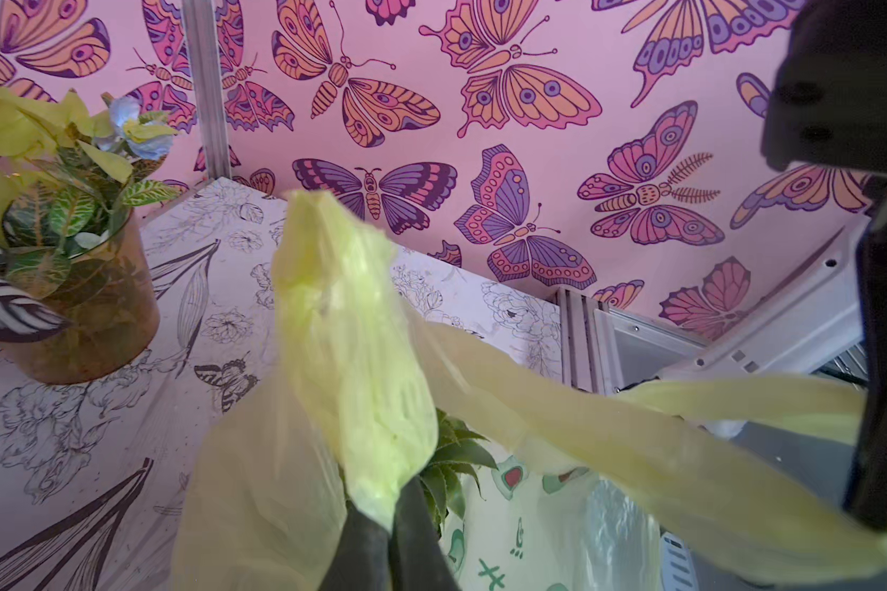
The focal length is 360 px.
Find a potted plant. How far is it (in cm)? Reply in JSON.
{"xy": [21, 178], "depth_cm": 31.3}
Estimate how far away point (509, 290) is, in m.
0.648
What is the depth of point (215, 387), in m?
0.427
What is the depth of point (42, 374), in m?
0.390
